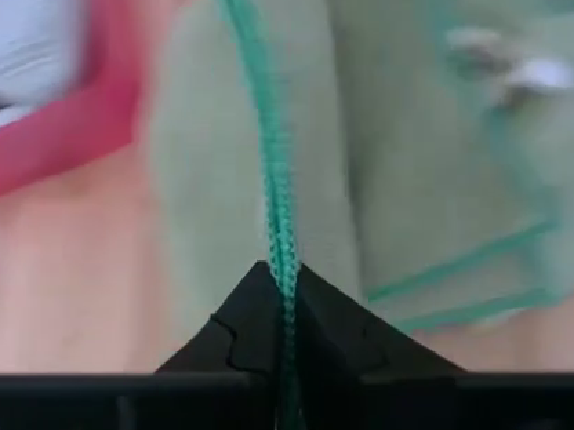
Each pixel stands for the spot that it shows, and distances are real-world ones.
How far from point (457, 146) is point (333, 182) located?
0.062 meters

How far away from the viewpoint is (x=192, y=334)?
237 mm

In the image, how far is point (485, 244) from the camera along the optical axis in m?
0.217

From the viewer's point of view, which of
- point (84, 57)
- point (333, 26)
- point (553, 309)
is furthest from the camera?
point (84, 57)

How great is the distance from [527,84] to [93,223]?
0.801 ft

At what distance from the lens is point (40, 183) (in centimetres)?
27.8

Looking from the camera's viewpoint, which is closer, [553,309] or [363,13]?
[553,309]

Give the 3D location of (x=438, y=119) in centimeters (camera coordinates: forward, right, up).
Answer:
(22.6, 7.3, 4.7)

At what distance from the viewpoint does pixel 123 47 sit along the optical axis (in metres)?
0.265

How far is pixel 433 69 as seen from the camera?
22.9 cm

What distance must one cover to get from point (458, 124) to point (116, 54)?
0.190m

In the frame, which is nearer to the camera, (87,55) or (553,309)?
(553,309)

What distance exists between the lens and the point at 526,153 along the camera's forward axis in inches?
8.53

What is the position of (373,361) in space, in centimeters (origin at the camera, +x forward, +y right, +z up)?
(6.2, 1.1, -2.0)

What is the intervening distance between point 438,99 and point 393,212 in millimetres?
60

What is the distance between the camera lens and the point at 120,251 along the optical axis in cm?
25.8

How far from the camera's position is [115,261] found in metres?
0.257
